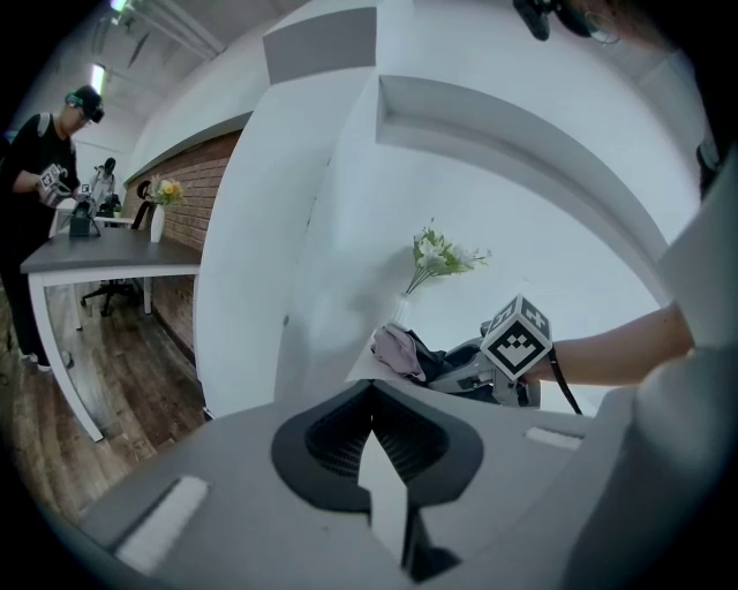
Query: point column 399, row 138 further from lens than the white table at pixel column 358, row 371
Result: yes
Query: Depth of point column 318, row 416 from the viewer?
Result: Estimated at 6.4 centimetres.
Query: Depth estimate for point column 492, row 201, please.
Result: The depth is 41.1 centimetres.
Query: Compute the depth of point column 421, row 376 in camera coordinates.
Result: It's about 25.6 centimetres away.
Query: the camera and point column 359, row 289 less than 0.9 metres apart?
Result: yes
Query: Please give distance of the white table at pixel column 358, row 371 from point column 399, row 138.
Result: It comes to 66.0 centimetres.
